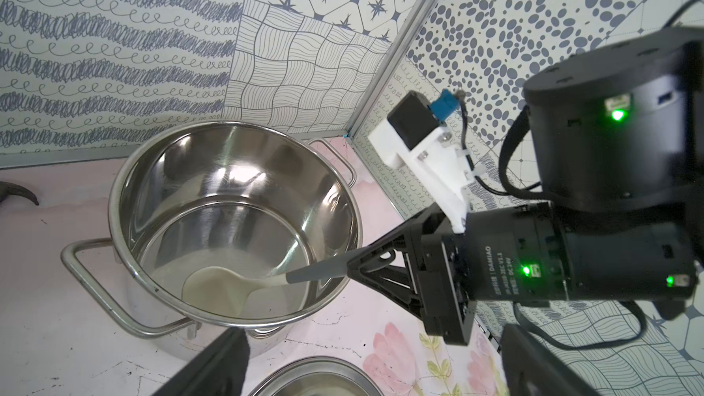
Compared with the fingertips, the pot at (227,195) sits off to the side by 9.9 inches to the left.
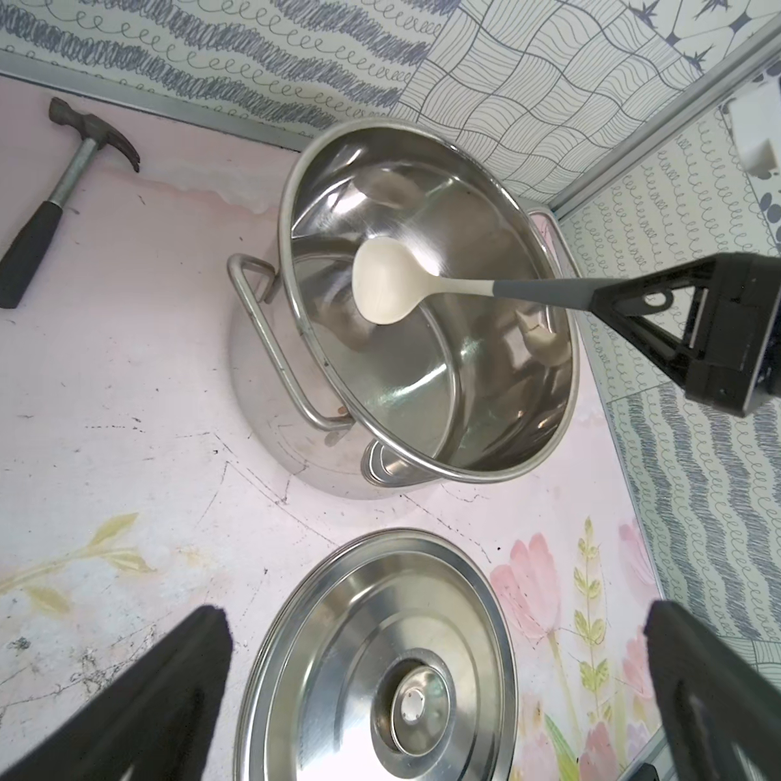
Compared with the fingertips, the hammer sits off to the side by 11.4 inches to the left.
